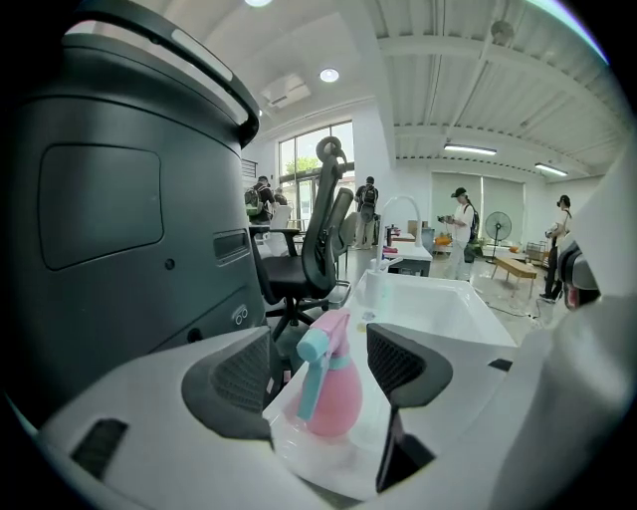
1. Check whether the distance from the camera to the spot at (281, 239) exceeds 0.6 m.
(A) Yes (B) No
(A) Yes
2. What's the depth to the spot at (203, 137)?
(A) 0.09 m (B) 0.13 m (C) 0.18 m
(C) 0.18 m
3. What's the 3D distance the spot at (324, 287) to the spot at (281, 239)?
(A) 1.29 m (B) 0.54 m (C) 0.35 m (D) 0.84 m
(D) 0.84 m
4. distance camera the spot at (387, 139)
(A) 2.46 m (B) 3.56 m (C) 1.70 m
(A) 2.46 m
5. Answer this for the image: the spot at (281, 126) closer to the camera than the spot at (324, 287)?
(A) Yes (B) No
(B) No
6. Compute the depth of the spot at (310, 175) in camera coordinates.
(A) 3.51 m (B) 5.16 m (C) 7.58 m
(B) 5.16 m
